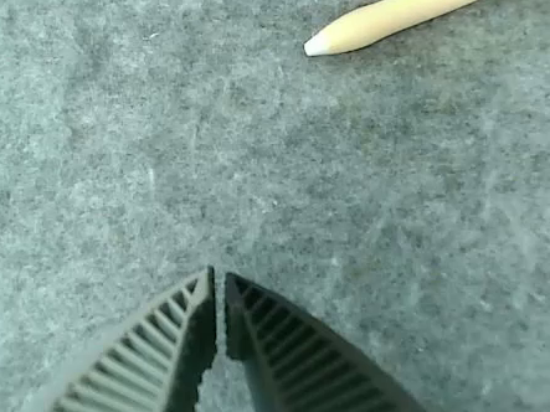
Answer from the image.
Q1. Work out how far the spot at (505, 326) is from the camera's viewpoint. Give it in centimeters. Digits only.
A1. 15.1

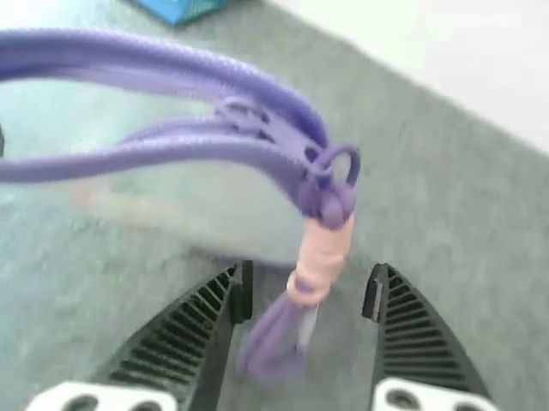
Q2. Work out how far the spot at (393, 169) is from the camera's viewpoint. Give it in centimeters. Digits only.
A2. 36.0

